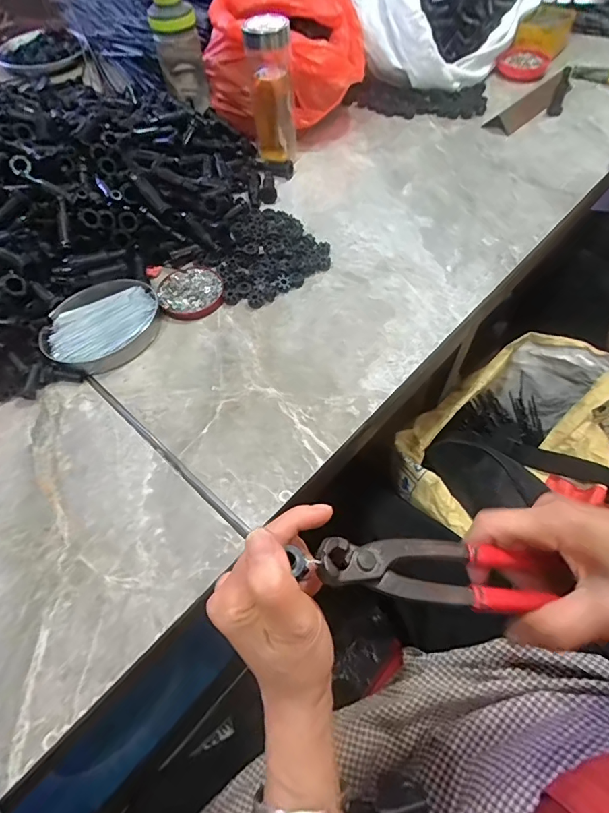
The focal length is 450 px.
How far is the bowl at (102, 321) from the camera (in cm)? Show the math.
Opposite edges: (43, 353), (157, 295)
True size ≈ 14.7 cm
Size in pixels = √((157 − 43)² + (353 − 295)²) = 128 px
Depth = focal length × true size ÷ size in pixels = 450 × 14.7 ÷ 128 = 51.7 cm
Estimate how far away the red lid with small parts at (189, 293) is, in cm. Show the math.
Opposite edges: (156, 293), (223, 293)
True size ≈ 8.3 cm
Size in pixels = 223 − 156 = 67 px
Depth = focal length × true size ÷ size in pixels = 450 × 8.3 ÷ 67 = 55.7 cm
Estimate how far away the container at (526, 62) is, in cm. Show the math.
Opposite edges: (495, 63), (550, 63)
True size ≈ 10.3 cm
Size in pixels = 550 − 495 = 55 px
Depth = focal length × true size ÷ size in pixels = 450 × 10.3 ÷ 55 = 84.3 cm
